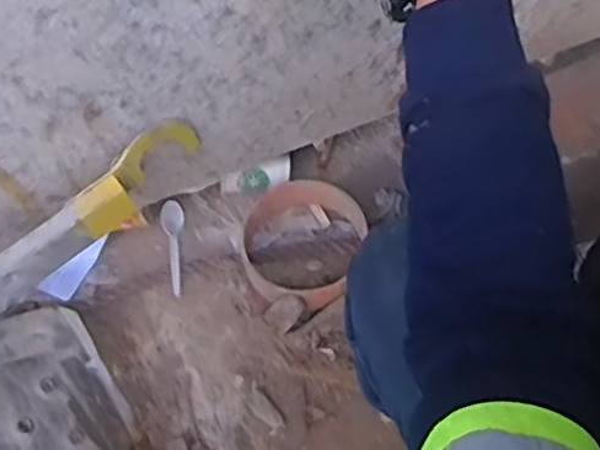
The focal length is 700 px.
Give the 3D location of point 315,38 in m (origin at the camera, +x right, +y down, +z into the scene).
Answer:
(0.015, -0.184, 0.689)

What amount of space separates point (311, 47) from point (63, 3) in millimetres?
264

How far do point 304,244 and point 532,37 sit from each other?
390 millimetres

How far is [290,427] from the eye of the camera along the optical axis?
0.842m

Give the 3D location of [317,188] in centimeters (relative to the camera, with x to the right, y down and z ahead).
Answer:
(2.4, -4.9, 94.4)

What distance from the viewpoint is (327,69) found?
2.456 feet

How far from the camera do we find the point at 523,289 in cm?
35.5

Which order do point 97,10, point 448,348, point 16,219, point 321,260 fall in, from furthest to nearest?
point 321,260
point 16,219
point 97,10
point 448,348

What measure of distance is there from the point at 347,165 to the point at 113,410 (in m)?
0.471

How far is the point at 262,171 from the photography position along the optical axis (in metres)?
0.937

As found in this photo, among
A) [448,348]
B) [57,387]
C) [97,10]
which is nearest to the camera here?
[448,348]

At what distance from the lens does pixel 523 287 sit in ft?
1.166

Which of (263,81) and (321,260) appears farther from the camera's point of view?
(321,260)

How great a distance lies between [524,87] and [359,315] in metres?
0.190

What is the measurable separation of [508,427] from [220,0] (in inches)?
16.58

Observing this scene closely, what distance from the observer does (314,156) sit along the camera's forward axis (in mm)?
976

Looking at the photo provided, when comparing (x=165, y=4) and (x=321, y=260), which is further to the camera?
(x=321, y=260)

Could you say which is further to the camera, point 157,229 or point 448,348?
point 157,229

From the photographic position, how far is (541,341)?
345 mm

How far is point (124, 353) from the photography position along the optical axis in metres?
0.882

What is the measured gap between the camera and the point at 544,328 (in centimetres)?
34.9

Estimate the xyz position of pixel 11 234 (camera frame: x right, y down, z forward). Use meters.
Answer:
(-0.338, 0.011, 0.804)

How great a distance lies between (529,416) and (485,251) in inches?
3.41
